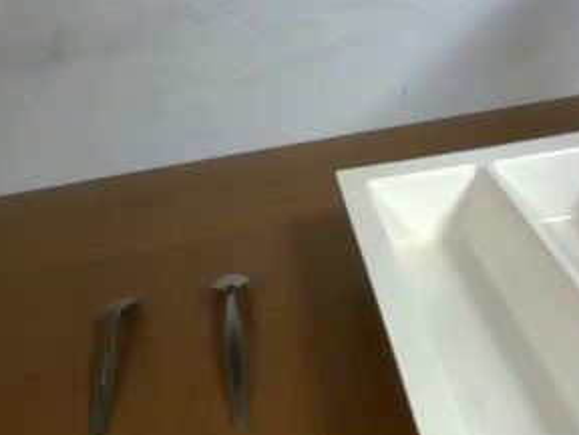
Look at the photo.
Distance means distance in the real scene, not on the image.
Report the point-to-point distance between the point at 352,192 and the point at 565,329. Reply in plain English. Roughly 15.6 centimeters in a straight line.
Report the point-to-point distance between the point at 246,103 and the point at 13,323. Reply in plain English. Roughly 29.0 centimeters in a straight line.
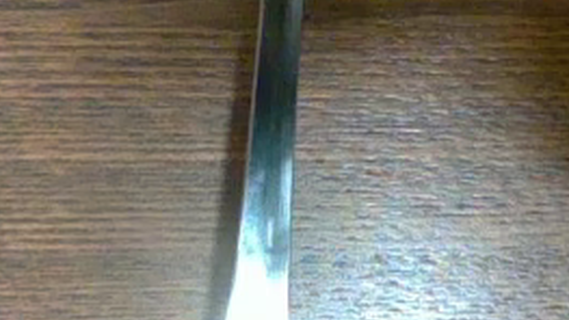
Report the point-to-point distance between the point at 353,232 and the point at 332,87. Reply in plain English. Roughly 2.4 centimeters in a straight line.
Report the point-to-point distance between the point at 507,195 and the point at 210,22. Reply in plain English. Roughly 5.3 centimeters in a straight line.
